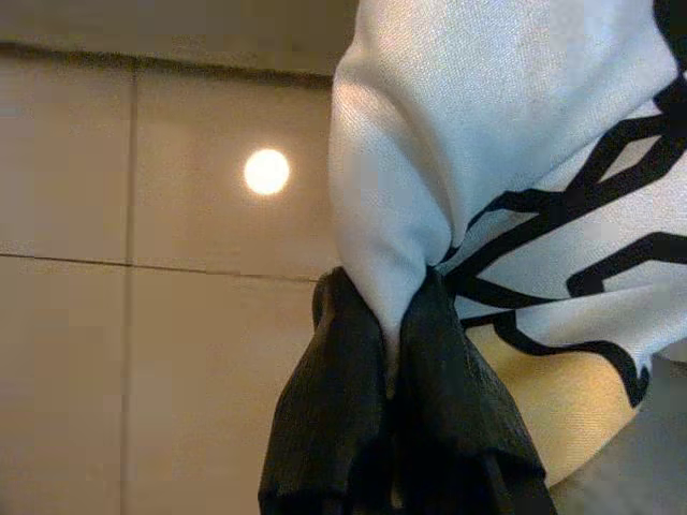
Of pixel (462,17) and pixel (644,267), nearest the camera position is pixel (462,17).
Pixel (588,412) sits 9.6 centimeters from the camera.
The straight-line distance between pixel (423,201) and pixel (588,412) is 6.5 centimeters.
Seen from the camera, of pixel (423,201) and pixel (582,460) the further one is pixel (582,460).
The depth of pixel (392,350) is 7.8 centimeters.
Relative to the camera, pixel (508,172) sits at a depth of 7.9 centimeters.
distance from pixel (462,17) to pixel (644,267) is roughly 6.7 centimeters
